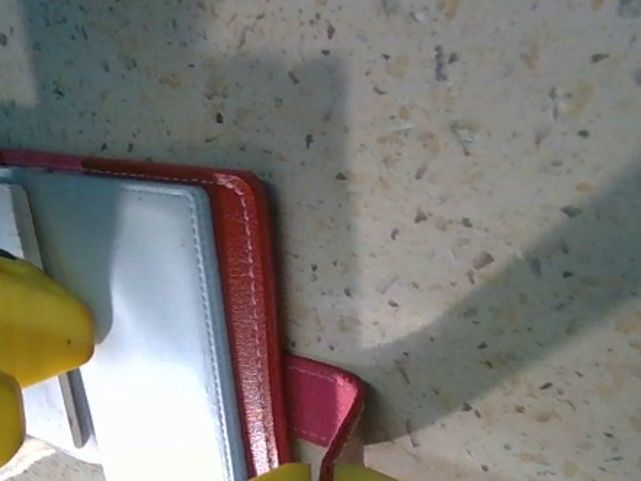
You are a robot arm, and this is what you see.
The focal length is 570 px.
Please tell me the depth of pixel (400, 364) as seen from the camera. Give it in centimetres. 10.8 centimetres
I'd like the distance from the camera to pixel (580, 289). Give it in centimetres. 8.5 centimetres
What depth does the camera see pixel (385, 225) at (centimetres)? 10.1 centimetres
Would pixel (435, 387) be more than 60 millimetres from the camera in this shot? Yes
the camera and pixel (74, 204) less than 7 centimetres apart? No
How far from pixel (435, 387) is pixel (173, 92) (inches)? 3.2 inches
